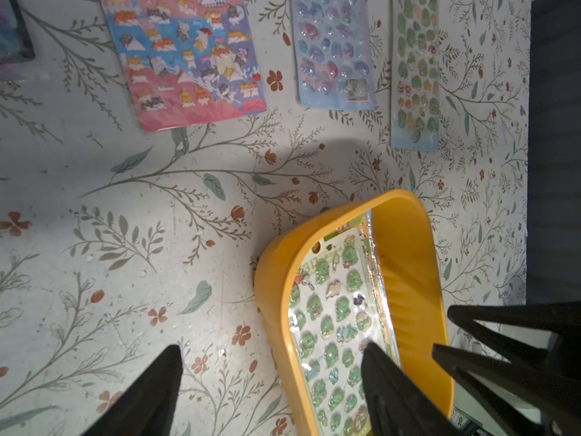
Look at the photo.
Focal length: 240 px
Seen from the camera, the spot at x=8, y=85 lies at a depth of 11.5 cm.
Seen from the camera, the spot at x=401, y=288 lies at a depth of 25.9 cm.
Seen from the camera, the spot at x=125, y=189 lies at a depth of 14.6 cm.
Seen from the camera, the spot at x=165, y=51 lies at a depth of 15.6 cm.
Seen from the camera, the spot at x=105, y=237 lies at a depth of 14.1 cm.
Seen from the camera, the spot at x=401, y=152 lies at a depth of 30.7 cm.
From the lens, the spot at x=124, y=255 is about 14.7 cm away.
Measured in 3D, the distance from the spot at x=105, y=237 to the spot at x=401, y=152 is 30.9 cm.
